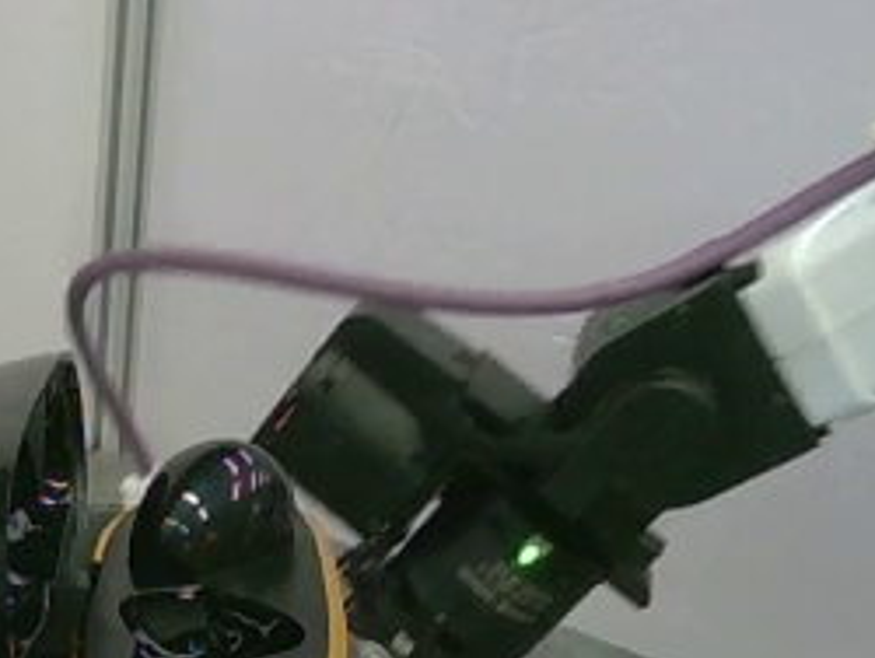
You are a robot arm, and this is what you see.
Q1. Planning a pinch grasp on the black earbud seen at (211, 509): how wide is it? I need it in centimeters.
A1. 1.5 centimeters

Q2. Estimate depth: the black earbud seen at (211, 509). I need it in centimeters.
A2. 12.5 centimeters

